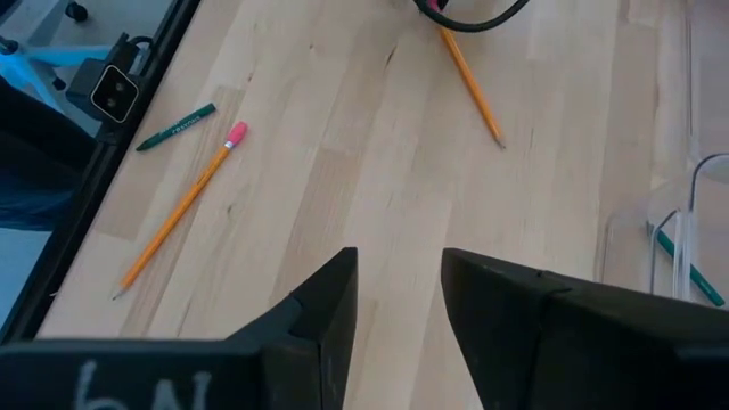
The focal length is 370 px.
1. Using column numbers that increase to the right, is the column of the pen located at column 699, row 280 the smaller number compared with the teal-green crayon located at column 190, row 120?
no
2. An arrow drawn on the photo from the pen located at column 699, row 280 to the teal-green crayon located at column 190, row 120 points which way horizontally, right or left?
left
